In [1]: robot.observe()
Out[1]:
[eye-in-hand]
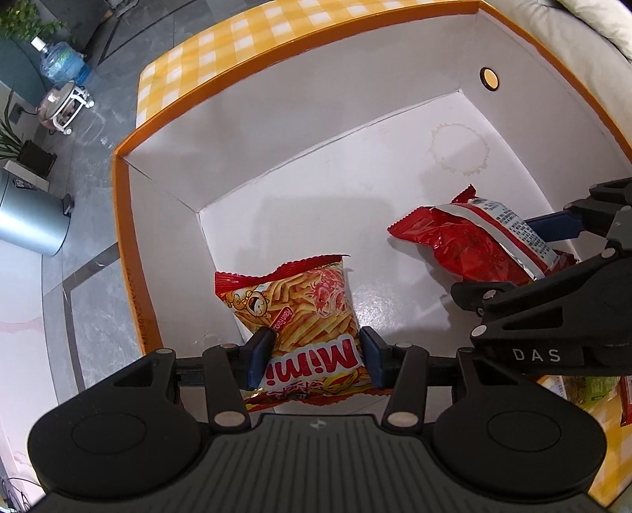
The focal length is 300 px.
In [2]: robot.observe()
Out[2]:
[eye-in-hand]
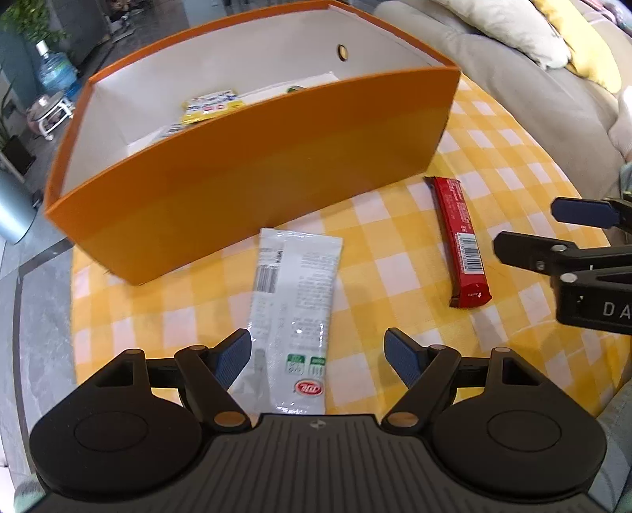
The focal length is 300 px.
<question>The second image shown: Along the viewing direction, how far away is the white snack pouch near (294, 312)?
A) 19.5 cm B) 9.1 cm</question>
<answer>A</answer>
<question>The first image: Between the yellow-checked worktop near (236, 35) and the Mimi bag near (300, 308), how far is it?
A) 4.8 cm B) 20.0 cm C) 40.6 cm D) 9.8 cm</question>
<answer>C</answer>
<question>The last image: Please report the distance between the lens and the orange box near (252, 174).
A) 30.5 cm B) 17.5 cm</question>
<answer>B</answer>
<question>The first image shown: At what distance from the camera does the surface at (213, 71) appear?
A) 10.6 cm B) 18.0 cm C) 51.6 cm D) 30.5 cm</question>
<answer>D</answer>
